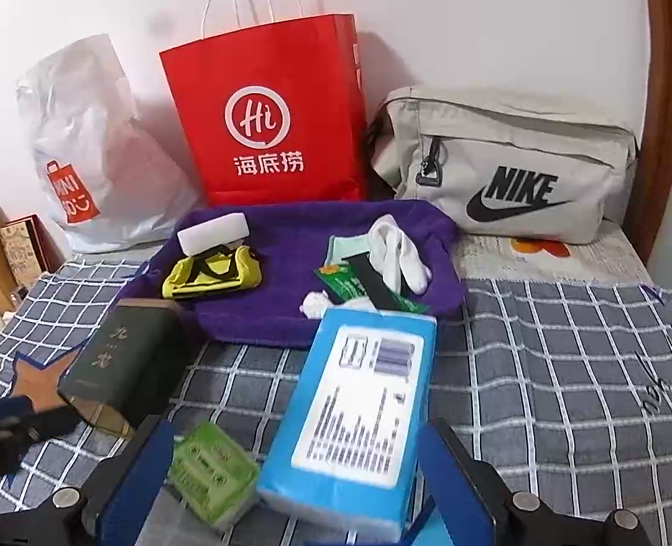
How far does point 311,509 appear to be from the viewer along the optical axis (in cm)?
19.1

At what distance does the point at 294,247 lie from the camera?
1.543 ft

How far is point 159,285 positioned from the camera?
1.341ft

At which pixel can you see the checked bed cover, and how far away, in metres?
(569, 395), 0.271 metres

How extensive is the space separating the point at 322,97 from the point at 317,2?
17.8 cm

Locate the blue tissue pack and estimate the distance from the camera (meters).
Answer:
[351,408], 0.229 meters

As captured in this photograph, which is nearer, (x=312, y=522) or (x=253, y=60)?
(x=312, y=522)

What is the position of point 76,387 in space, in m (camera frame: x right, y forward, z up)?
(-0.211, 0.250, -0.089)

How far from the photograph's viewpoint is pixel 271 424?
28.5 cm

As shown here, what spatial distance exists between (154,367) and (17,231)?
0.780 meters

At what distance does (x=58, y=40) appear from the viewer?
46.3 cm

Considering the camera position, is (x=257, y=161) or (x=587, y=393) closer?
(x=587, y=393)

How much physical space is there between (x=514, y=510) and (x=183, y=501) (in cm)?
25.5

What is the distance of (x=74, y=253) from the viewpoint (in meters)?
0.543

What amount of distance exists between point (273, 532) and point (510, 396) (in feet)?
0.674

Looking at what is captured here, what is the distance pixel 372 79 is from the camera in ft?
1.655

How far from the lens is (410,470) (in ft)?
0.648

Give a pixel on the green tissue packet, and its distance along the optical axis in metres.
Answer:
[214, 473], 0.227 metres

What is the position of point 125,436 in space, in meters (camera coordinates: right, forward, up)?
(-0.183, 0.275, -0.140)

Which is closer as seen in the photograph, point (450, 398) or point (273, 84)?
point (450, 398)
